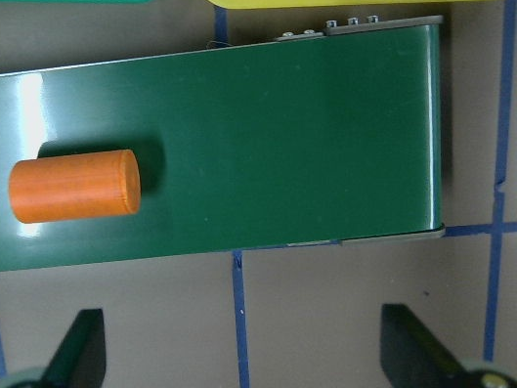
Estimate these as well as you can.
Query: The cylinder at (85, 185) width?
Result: 4.4 cm.
